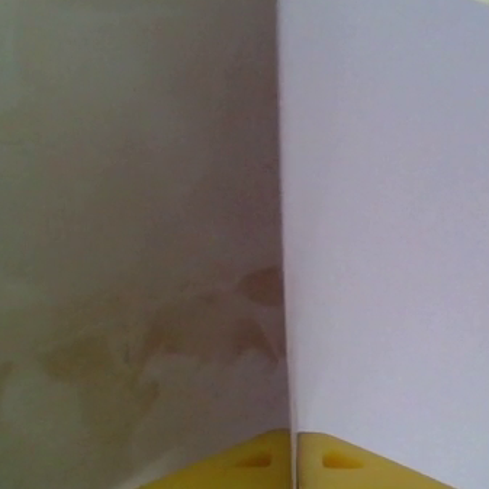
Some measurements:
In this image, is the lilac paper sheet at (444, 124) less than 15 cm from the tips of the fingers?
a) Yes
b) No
a

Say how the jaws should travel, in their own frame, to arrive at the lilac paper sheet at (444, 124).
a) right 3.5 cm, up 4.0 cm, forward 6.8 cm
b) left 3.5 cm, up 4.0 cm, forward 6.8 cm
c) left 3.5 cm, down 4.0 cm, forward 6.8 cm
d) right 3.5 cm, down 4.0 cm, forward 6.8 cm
a

